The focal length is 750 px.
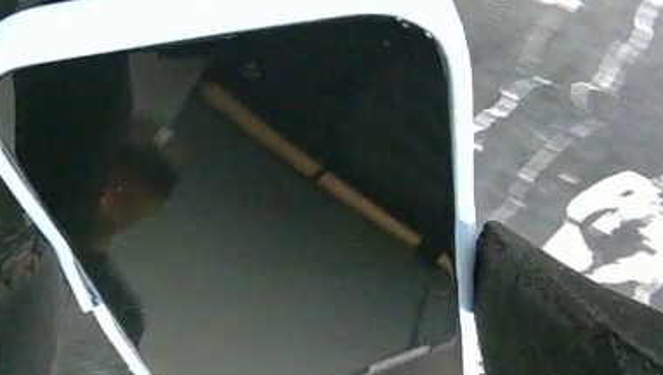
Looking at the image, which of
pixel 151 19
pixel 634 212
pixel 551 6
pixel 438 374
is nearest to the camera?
pixel 151 19

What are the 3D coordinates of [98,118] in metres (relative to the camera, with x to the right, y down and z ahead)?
(-0.036, -0.010, 0.112)

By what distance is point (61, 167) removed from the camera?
118 mm

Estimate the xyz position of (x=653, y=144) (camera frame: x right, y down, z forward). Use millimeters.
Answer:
(78, -11, 186)

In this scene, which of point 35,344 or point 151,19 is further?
point 35,344

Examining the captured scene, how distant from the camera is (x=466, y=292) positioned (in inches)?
5.76

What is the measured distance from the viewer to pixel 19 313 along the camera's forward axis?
0.117m

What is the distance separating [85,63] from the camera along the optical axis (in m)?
0.104

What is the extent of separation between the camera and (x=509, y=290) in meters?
0.125

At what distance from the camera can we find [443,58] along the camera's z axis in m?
0.105

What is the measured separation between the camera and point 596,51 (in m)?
0.158

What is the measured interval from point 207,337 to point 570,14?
97mm

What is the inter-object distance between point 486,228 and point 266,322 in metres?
0.047

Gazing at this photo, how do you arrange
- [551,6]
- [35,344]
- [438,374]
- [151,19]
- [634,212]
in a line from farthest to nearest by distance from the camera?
[634,212], [438,374], [551,6], [35,344], [151,19]

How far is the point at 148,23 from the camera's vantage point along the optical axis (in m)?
0.102

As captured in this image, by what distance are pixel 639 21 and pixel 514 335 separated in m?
0.074

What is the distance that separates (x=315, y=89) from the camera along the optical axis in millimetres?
108

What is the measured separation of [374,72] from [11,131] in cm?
5.6

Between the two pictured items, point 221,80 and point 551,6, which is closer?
point 221,80

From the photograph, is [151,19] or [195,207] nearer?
[151,19]

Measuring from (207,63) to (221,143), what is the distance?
16 millimetres

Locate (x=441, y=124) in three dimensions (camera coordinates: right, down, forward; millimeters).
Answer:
(16, -10, 114)
